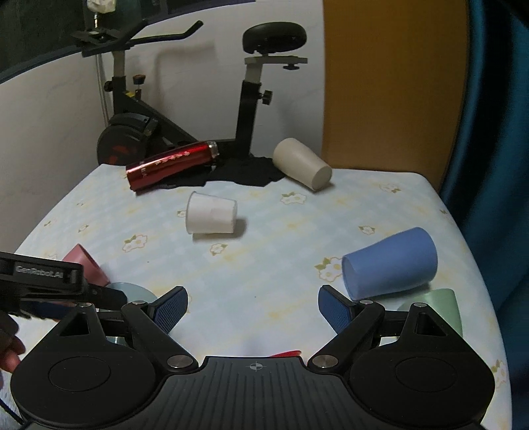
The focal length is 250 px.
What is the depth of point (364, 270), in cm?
23.9
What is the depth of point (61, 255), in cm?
36.2
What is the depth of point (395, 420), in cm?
3.2
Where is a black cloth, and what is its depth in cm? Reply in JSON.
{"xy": [252, 170], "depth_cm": 50.5}
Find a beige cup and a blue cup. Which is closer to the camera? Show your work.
Beige cup: at (293, 157), depth ≈ 44.6 cm
Blue cup: at (401, 262), depth ≈ 23.2 cm
Comparison: 23.2 < 44.6
Closer to the camera: blue cup
